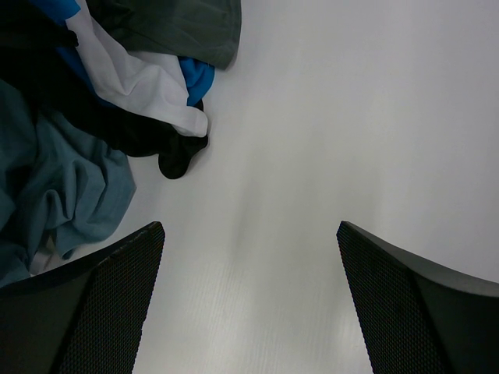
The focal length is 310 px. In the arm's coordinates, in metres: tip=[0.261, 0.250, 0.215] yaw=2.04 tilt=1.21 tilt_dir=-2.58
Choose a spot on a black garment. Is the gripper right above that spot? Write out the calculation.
Black garment: pixel (37, 72)
Going straight down, the gripper lands at: (297, 265)
Offset right in the picture: about -0.256 m
Offset up in the picture: about 0.202 m
Picture right, in the arm's axes = (cos(yaw), sin(yaw)) = (cos(2.04), sin(2.04)) = (-0.452, 0.892)
Picture up, in the arm's axes = (-sin(yaw), cos(yaw)) = (-0.892, -0.452)
Move = offset right * picture right + offset up * picture up = -0.256 * (-0.452, 0.892) + 0.202 * (-0.892, -0.452) = (-0.064, -0.320) m
New position = tip + move = (0.261, 0.250) + (-0.064, -0.320) = (0.197, -0.070) m
Length of the move = sqrt((-0.064)^2 + (-0.320)^2) = 0.326 m
Lined up (within 0.02 m)? 0.326 >= 0.02, so no
